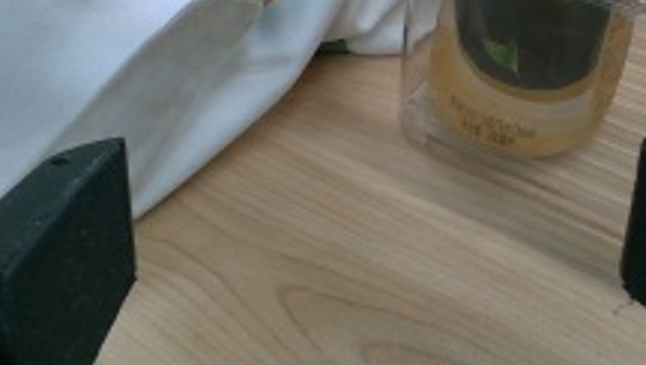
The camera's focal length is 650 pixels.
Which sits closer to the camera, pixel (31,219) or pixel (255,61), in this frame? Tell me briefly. The nearer to the camera, of pixel (31,219) and pixel (255,61), is pixel (31,219).
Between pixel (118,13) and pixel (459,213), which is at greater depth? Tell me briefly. Between pixel (459,213) and pixel (118,13), the one that lies farther from the camera is pixel (118,13).
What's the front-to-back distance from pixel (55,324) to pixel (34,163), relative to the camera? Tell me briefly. The extra depth of pixel (34,163) over pixel (55,324) is 0.15 m.
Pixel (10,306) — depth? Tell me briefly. The depth of pixel (10,306) is 0.06 m.
